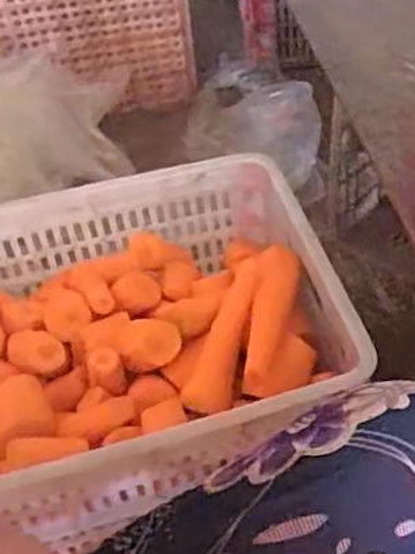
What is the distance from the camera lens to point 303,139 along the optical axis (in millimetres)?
1247

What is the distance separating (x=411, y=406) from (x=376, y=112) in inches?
17.42

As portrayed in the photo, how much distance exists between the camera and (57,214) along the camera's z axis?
2.816ft

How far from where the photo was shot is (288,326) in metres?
0.789

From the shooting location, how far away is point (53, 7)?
1.279m

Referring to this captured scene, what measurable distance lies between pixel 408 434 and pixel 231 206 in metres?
0.524

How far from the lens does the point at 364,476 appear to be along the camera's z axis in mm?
411

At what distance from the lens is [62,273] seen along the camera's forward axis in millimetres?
916

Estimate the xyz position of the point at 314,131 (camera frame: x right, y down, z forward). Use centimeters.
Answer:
(17.9, -24.0, 124.0)

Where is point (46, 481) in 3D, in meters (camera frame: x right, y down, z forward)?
(-0.127, 0.165, 0.622)

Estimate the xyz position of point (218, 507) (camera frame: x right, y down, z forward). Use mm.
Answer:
(7, 132, 430)

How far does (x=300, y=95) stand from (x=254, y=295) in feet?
1.686

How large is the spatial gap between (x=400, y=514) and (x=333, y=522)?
0.124 feet

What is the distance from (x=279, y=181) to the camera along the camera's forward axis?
0.834m

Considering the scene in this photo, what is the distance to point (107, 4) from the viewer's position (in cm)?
129.0

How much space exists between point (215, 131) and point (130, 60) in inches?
7.87

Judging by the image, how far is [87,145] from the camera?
120.0 centimetres

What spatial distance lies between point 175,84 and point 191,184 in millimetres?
571
